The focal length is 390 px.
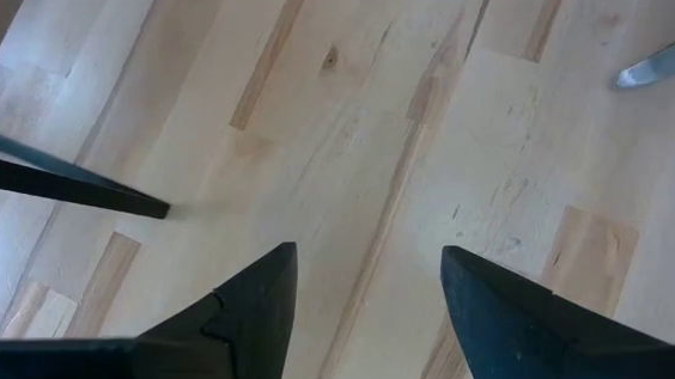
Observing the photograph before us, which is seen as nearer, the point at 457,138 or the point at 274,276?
the point at 274,276

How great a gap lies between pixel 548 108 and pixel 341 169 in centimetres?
13.5

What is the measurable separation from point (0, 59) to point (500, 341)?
0.38 metres

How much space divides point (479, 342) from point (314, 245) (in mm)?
166

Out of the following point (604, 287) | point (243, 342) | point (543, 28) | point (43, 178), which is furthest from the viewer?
point (543, 28)

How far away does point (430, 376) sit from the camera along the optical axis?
0.23 metres

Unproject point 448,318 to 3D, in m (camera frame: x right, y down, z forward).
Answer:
(0.065, 0.076, 0.228)

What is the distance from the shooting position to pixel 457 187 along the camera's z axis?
24.0 cm

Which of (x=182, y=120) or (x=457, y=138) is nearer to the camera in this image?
(x=457, y=138)

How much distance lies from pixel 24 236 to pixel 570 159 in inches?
14.33

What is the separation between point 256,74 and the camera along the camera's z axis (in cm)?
26.6

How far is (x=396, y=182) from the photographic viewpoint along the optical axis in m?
0.24

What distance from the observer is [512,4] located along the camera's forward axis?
0.26 metres

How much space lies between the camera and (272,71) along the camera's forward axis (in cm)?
26.5

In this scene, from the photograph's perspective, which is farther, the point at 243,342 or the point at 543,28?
the point at 543,28

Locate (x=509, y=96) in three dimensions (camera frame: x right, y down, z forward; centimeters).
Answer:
(10.9, -5.9, 24.6)

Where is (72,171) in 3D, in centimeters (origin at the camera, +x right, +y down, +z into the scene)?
(-18.5, -1.3, 26.7)

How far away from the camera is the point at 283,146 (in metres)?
0.26

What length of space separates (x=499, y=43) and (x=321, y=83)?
11.9cm

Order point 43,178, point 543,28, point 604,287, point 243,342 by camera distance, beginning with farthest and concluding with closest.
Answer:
point 543,28, point 604,287, point 43,178, point 243,342

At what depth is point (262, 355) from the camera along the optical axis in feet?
0.24

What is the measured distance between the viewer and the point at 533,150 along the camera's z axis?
0.24m

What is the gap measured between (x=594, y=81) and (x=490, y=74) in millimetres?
63
